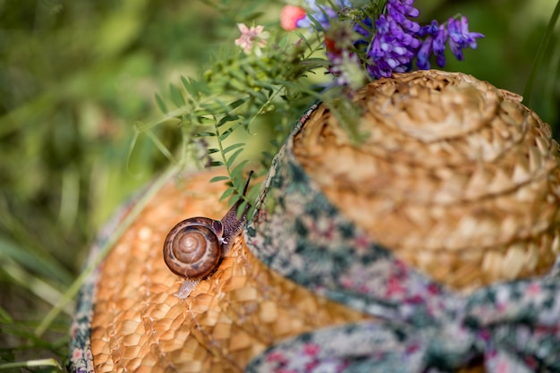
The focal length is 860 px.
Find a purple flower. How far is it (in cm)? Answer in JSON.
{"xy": [432, 46], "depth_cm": 32.3}
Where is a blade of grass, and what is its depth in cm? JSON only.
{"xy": [105, 250], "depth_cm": 35.3}
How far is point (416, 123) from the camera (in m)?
0.273
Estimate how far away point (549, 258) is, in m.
0.271
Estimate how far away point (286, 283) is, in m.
0.280
